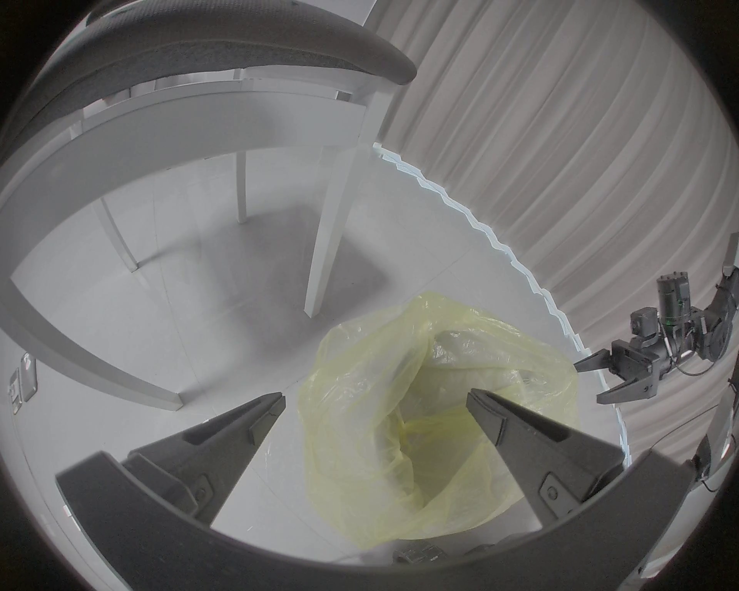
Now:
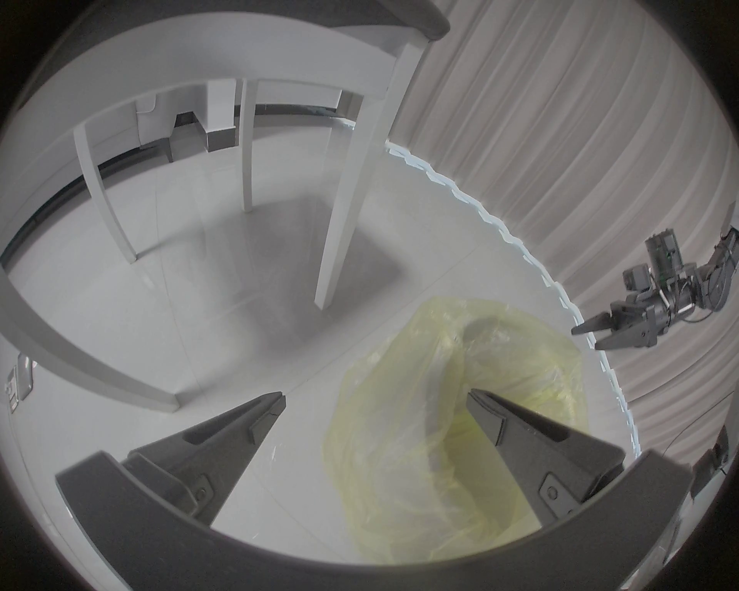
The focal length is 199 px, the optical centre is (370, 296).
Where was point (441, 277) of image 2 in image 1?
[425, 284]
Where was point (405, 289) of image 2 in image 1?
[389, 296]
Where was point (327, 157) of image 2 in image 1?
[320, 164]
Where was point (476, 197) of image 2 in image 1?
[465, 204]
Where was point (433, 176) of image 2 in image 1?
[423, 183]
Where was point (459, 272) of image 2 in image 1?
[443, 279]
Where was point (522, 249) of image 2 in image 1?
[510, 256]
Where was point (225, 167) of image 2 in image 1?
[220, 175]
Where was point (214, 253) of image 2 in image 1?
[212, 262]
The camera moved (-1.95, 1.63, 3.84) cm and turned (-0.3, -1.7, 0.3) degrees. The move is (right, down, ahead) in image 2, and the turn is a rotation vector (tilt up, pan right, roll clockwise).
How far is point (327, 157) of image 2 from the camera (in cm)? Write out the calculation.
In image 1: (320, 164)
Lens distortion: too large to triangulate
Depth by eye ≈ 85.2 cm
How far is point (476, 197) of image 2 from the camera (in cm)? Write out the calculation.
In image 1: (465, 204)
Lens distortion: too large to triangulate
Depth by eye ≈ 112.1 cm
